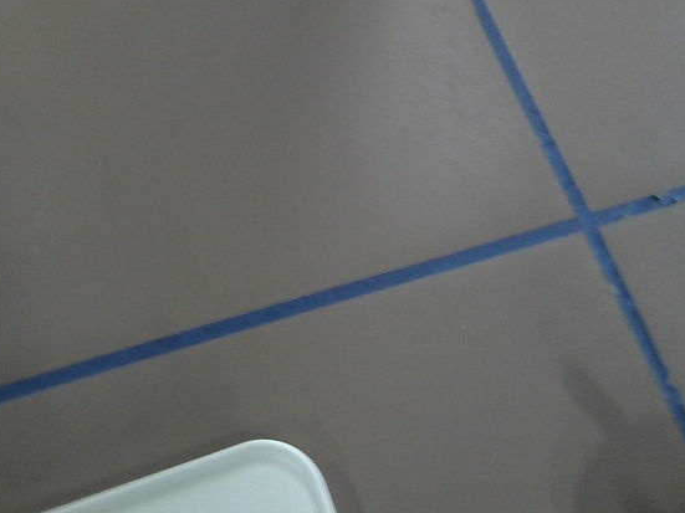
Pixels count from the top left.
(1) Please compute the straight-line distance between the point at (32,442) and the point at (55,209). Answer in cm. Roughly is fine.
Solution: 14
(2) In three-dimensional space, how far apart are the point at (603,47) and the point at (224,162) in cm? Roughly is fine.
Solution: 27
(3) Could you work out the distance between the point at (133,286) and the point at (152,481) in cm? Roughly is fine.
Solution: 11
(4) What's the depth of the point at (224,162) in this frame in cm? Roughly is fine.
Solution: 37
